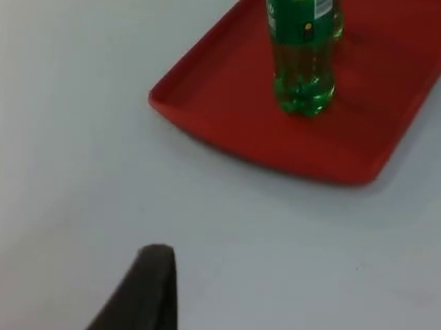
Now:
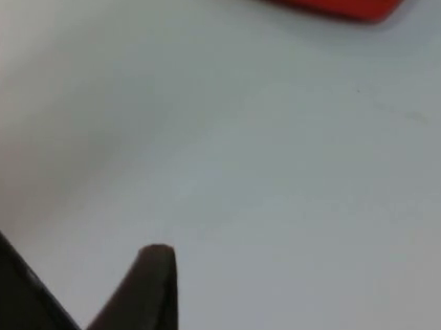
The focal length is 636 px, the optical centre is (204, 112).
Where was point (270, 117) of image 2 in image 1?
[271, 307]
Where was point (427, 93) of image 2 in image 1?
[429, 267]
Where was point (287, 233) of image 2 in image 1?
out of view
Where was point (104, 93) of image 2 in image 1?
[96, 290]
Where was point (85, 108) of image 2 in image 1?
[77, 310]
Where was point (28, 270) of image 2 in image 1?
out of view
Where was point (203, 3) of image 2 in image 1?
[191, 172]
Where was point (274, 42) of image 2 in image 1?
[267, 214]
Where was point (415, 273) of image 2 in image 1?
out of view
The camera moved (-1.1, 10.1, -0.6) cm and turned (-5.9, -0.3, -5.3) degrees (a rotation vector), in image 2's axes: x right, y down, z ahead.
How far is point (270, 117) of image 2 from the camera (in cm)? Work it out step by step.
In image 1: (271, 307)
Lens distortion: small
Without the rotation = (271, 307) rotated by (5.9, 0.3, 5.3) degrees = (258, 243)
Disparity in y = 243 − 117 = 126 px
Pixels from centre = 243 − 112 = 131 px
Depth = (focal length × move down − pixels from centre × move ahead) ÷ disparity = (636 × 10.1 − 131 × (-0.6)) ÷ 126 = (6423.6 − (-78.6)) ÷ 126 = 6502.2 ÷ 126 = 51.6 cm
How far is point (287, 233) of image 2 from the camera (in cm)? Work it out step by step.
In image 1: out of view, so can't triangulate
Estimated depth ≈ 45.0 cm
